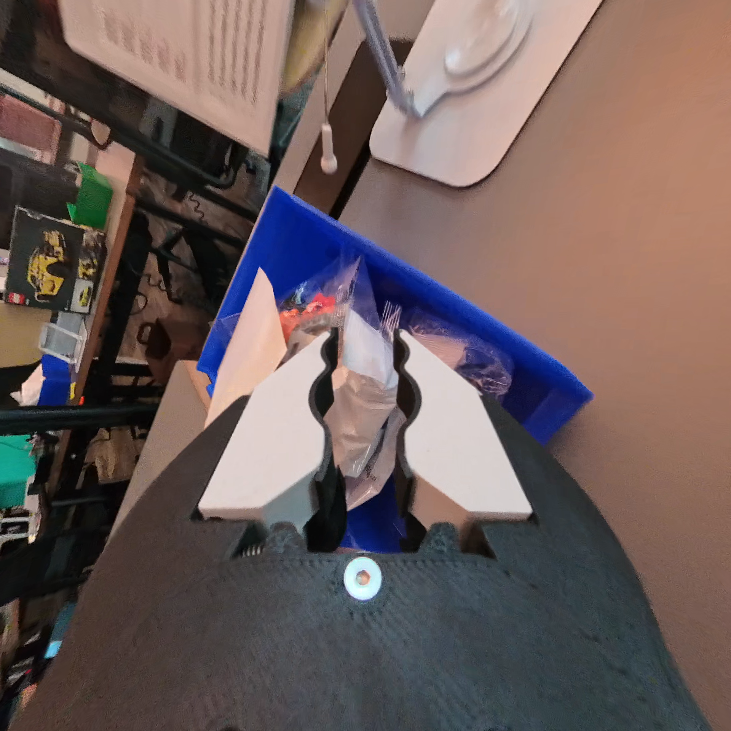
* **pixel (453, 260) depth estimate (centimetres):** 27.5
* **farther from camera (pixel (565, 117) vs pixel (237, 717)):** pixel (565, 117)
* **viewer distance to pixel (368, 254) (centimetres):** 22.3
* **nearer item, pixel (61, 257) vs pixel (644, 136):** pixel (644, 136)
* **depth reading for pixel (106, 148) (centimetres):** 144.6
